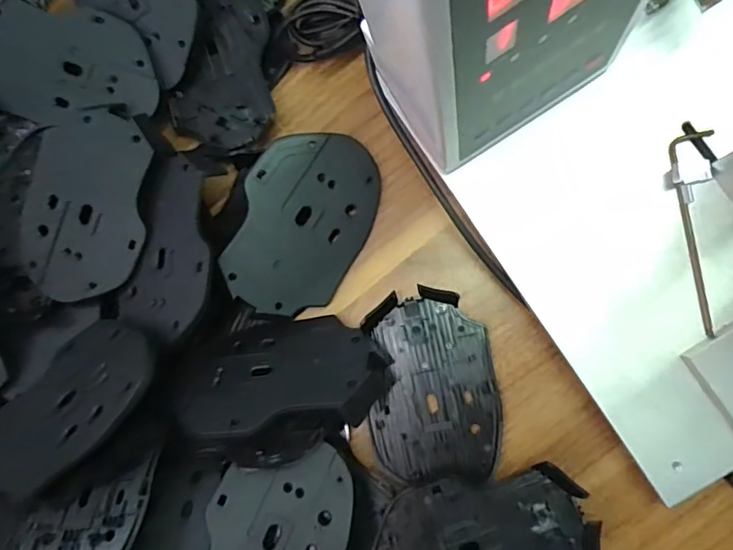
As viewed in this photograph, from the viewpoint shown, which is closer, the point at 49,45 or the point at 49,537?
the point at 49,537

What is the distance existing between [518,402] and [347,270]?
12.6cm

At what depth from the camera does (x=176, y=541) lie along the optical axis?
0.969 ft

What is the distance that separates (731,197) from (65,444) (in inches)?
14.39

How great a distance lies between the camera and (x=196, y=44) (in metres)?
0.342

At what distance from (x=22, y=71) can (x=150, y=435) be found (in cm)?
23.5

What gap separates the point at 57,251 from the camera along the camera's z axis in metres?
0.337

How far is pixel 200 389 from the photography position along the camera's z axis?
304 millimetres

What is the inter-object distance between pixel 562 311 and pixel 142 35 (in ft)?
0.970

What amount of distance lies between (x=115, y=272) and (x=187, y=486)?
13.1 cm

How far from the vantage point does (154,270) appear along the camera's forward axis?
1.071ft

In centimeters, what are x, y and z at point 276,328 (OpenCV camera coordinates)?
(-5.4, 3.2, 33.5)

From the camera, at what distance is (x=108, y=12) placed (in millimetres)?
339

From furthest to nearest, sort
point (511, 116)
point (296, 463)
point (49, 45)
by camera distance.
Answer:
point (49, 45), point (296, 463), point (511, 116)

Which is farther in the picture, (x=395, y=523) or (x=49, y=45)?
(x=49, y=45)

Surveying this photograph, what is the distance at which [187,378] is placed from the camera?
304 mm

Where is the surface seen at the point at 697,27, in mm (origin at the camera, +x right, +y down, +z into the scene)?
(179, -134, 290)

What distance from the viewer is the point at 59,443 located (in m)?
0.292

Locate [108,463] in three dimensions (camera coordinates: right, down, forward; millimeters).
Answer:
(-134, 98, 293)

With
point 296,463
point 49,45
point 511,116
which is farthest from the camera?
point 49,45

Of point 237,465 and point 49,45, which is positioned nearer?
point 237,465

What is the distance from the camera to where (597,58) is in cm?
26.3

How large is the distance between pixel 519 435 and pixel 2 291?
0.318 metres
